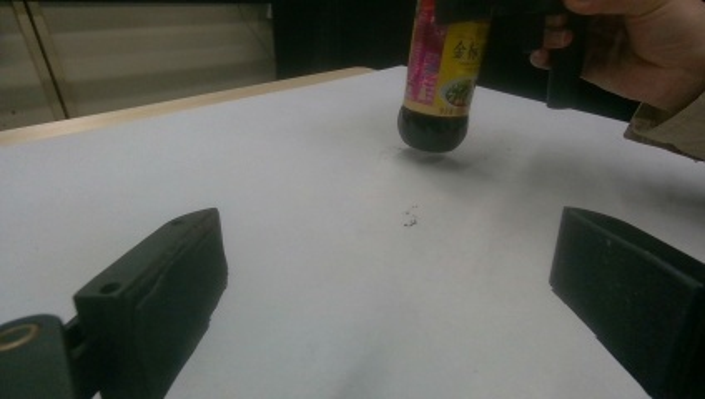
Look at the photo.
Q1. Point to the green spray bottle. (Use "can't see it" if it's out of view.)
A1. can't see it

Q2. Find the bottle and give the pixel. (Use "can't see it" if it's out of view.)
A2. <438, 82>

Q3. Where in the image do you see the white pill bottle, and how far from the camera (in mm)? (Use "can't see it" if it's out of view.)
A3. can't see it

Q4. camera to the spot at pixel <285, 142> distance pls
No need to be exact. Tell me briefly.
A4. 369 millimeters, roughly.

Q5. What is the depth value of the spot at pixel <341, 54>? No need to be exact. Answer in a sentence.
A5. It's roughly 1315 millimeters from the lens.

